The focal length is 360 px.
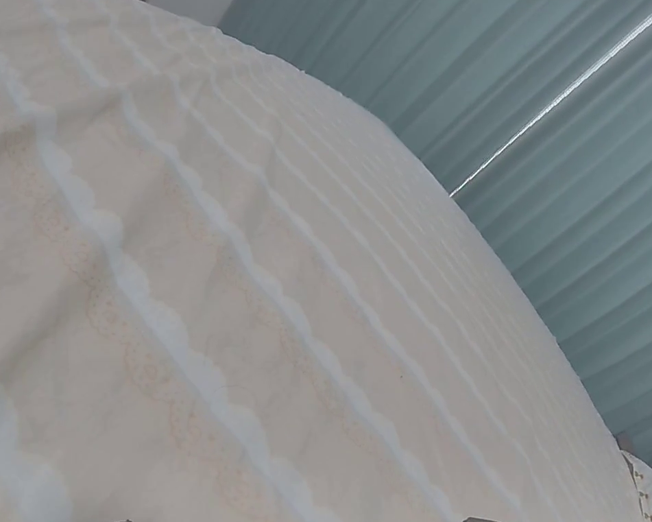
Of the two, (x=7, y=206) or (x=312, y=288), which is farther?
(x=312, y=288)

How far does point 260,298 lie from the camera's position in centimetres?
19.7

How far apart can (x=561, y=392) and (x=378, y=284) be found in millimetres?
603

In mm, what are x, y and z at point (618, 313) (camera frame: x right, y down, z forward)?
(1199, 144, 1235)

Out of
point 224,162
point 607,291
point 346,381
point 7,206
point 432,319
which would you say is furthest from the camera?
point 607,291

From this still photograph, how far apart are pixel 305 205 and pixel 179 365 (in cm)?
20.9

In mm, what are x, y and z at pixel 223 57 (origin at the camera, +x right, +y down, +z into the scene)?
(-142, -305, 500)

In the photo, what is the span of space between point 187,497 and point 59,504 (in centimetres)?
4.3

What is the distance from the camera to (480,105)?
1.396 metres

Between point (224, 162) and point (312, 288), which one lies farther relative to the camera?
point (224, 162)

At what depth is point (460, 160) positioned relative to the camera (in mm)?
1482

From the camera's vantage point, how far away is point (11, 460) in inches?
2.71

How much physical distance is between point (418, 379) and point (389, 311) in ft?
0.205

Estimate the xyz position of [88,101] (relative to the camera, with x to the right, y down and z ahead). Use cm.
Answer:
(-15.6, -11.7, 21.2)

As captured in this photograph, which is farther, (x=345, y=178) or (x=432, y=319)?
(x=345, y=178)

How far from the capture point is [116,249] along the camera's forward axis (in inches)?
5.97

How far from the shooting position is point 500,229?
4.714 ft

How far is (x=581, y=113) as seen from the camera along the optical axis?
121.2cm

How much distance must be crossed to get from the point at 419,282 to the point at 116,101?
0.326m

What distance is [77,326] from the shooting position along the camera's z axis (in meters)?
0.115

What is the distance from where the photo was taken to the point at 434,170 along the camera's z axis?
1.540 m

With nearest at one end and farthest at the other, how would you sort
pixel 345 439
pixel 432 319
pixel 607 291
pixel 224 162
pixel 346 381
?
pixel 345 439 < pixel 346 381 < pixel 224 162 < pixel 432 319 < pixel 607 291

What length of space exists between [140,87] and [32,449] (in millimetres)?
289
